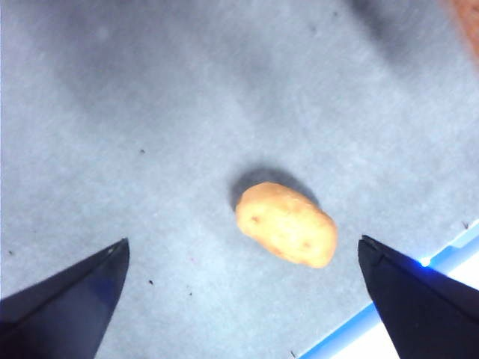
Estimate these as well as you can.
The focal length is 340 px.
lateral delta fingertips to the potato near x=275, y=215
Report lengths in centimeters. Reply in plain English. With respect to the gripper tips, the lateral displacement of the potato near x=275, y=215 is 2.4 cm to the right.
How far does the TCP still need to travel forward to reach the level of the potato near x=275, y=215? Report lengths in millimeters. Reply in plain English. The axial distance from the jaws to the potato near x=275, y=215 is 132 mm.
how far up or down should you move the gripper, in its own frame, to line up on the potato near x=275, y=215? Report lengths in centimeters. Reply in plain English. The TCP, moving up or down in the tool frame to center on the potato near x=275, y=215, needs to go 5.1 cm down.
